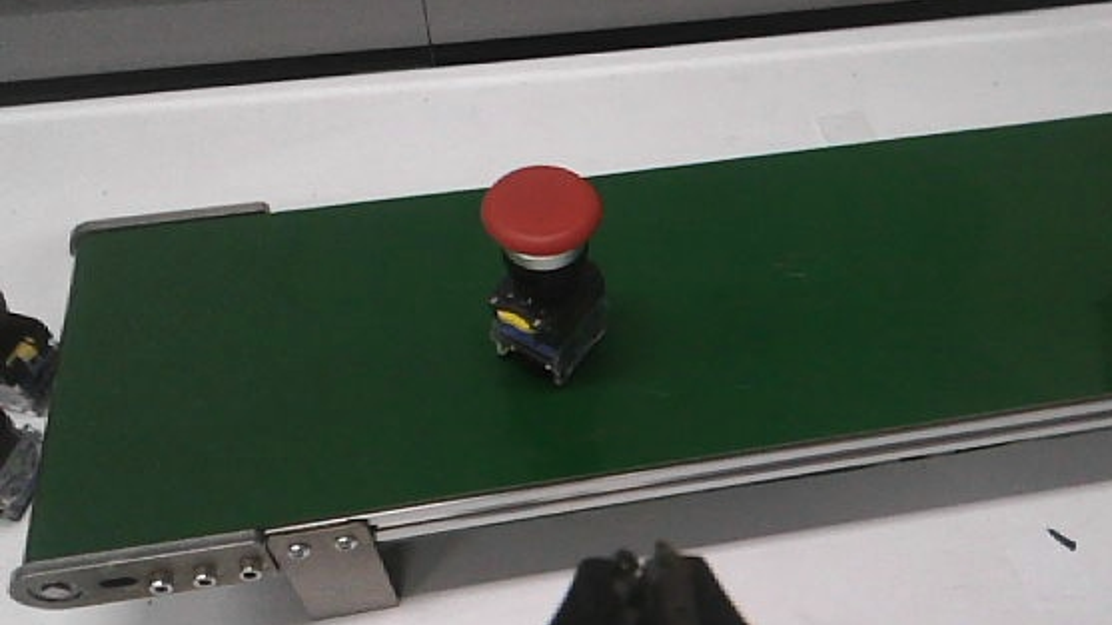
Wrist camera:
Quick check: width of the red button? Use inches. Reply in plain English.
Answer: Edge to edge, the red button spans 1.5 inches.
